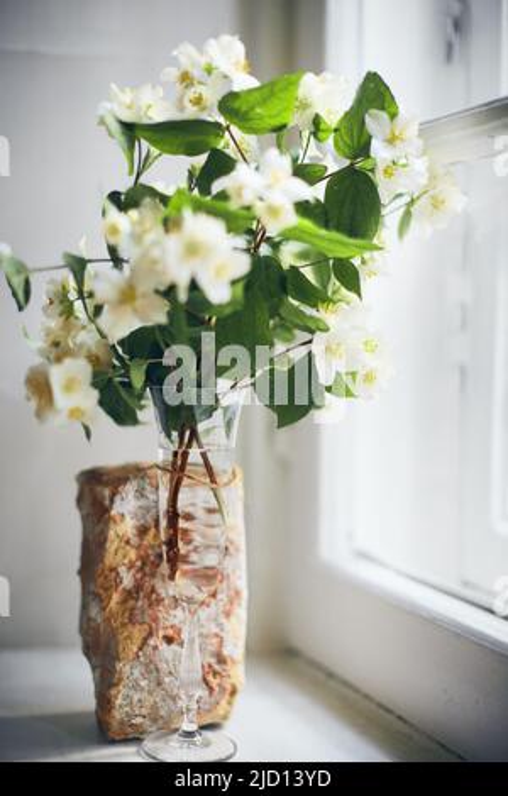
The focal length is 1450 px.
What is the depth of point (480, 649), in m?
0.923
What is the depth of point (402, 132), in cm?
85.6
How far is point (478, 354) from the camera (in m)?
1.065
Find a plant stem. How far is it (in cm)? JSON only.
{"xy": [212, 478], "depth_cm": 89.9}
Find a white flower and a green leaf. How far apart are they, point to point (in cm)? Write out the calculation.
White flower: at (209, 75), depth ≈ 85.3 cm
Green leaf: at (327, 239), depth ≈ 83.1 cm
Difference across the image ≈ 12.0 cm
Depth difference = 85.3 − 83.1 = 2.2 cm
Straight-line distance = √(difference across the image² + depth difference²) = √(12.0² + 2.2²) = 12.2 cm
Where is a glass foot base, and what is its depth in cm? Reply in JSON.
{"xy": [188, 747], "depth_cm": 93.7}
